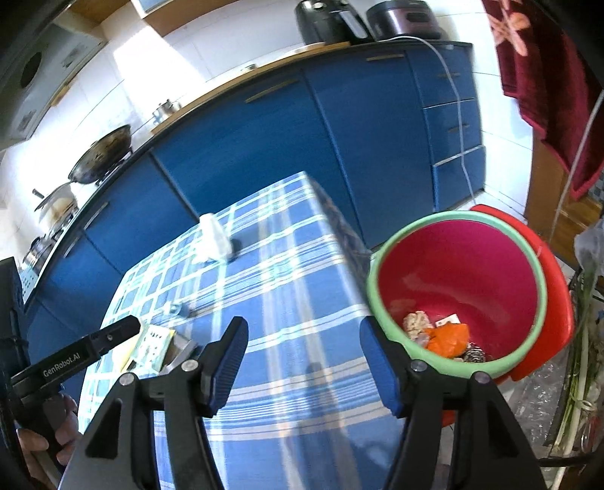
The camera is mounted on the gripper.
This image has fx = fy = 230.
the surface at (376, 433) depth estimate (millimeters): 116
range delta the surface at (244, 69) minus the surface at (262, 198) (millimeters): 306
the surface at (307, 274) range from camera (millimeters): 237
